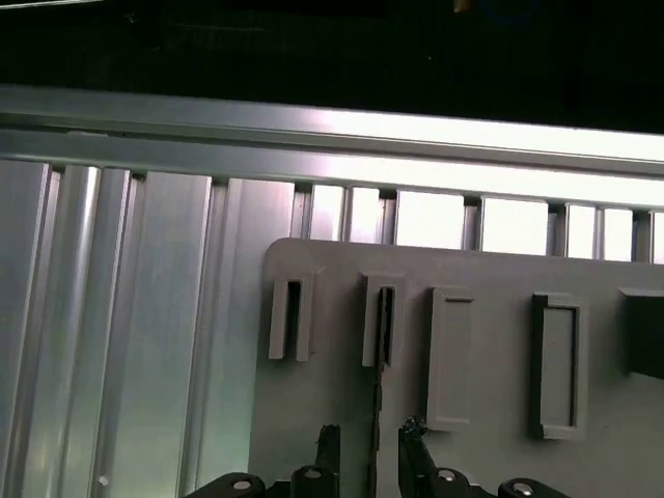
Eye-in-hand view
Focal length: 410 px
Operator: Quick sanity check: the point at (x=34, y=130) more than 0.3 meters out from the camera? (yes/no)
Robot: no
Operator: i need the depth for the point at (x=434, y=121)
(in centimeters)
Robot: about 19.1 centimeters
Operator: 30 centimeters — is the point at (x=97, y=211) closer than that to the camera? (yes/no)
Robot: yes
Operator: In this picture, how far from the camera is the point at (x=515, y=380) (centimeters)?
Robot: about 18.0 centimeters
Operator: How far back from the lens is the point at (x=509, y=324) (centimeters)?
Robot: about 18.1 centimeters
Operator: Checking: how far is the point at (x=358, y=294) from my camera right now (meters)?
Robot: about 0.182 meters
